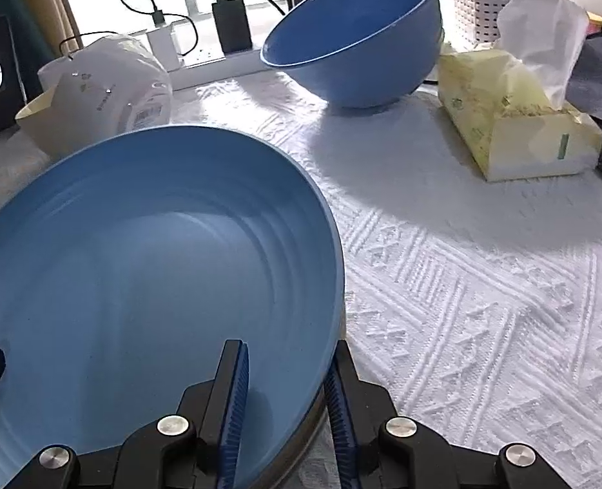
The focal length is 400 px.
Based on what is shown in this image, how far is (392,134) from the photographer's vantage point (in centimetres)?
29.8

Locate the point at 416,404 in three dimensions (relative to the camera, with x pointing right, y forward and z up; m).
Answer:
(0.048, 0.151, -0.066)

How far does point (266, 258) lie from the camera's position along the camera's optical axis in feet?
0.503

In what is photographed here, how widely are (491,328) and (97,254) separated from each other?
0.619 feet

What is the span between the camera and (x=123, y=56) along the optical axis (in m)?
0.262

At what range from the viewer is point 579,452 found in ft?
0.390

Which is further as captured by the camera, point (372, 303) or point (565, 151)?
point (565, 151)

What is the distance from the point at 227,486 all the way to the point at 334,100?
29.1cm

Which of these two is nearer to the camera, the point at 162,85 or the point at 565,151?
the point at 565,151

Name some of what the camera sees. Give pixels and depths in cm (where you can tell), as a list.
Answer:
- beige plate (283, 469)
- yellow tissue pack (515, 122): 21.0 cm

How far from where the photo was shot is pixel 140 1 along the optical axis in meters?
1.593

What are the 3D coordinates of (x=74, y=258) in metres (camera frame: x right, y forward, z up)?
(-0.109, 0.169, -0.006)

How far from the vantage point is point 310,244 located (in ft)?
0.474

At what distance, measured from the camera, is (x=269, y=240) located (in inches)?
6.17

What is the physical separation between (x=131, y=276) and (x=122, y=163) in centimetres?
6.6

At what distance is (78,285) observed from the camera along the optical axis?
16.0 cm

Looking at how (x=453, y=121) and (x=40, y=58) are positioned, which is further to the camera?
(x=40, y=58)

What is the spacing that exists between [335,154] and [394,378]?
0.583 feet
